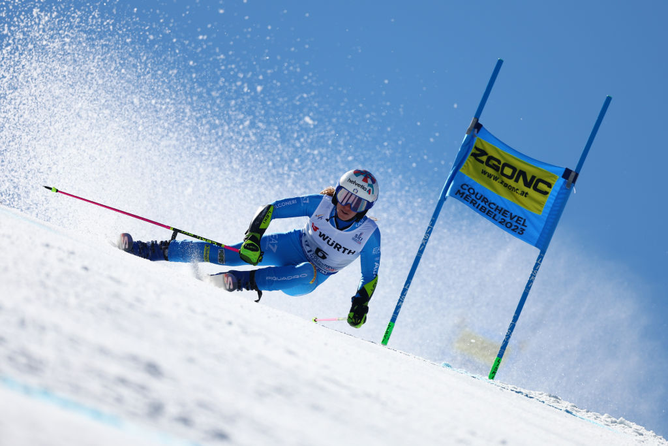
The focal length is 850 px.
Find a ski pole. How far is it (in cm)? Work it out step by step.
Position in the image: (147, 221)
Edge pixels: (44, 186), (238, 251)
Apparent span = sqrt((238 - 44)^2 + (251 - 186)^2) = 205 px
Actual span: about 105.1 cm
Depth = focal length * actual span / apparent span = 850 * 105.1 / 205 = 435.8 cm
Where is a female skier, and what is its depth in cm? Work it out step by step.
Position in the image: (295, 247)
Edge pixels: (122, 249), (379, 233)
Apparent span = sqrt((379 - 122)^2 + (249 - 233)^2) = 257 px
Actual span: about 140.9 cm
Depth = focal length * actual span / apparent span = 850 * 140.9 / 257 = 466.0 cm
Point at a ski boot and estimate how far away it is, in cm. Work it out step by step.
Position in the image: (237, 281)
Edge pixels: (209, 276), (261, 290)
Apparent span = sqrt((261 - 209)^2 + (290 - 276)^2) = 54 px
Actual span: about 27.2 cm
Depth = focal length * actual span / apparent span = 850 * 27.2 / 54 = 428.1 cm
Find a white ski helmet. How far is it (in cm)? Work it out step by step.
Position in the image: (357, 191)
Edge pixels: (332, 197), (378, 185)
Apparent span = sqrt((378 - 332)^2 + (197 - 185)^2) = 48 px
Actual span: about 25.7 cm
Depth = focal length * actual span / apparent span = 850 * 25.7 / 48 = 455.1 cm
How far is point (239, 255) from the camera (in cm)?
445.4
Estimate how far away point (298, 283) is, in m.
4.475
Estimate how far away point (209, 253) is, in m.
4.428
